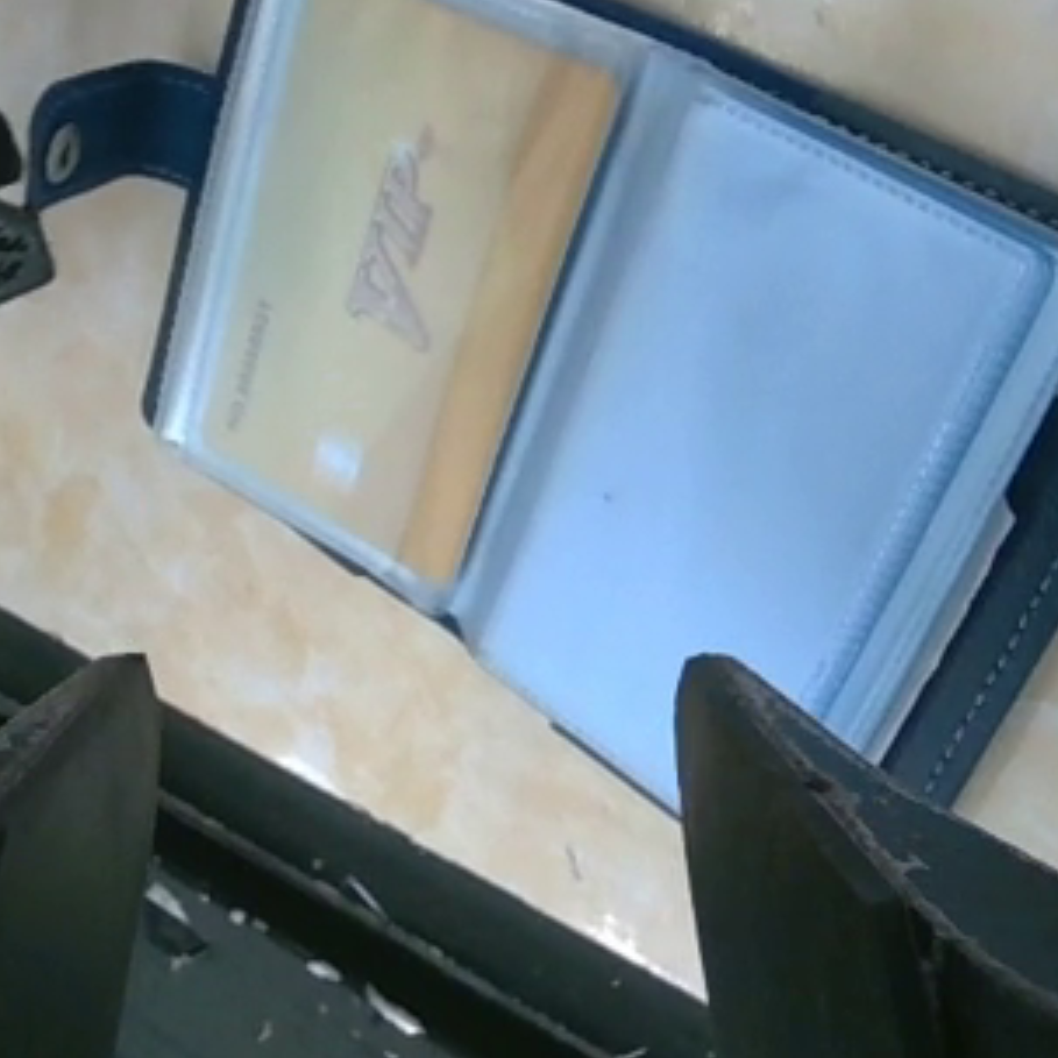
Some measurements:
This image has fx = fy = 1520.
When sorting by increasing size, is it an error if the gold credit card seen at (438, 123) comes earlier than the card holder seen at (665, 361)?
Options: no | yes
no
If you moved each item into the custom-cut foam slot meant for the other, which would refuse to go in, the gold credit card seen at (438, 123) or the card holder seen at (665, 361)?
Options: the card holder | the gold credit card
the card holder
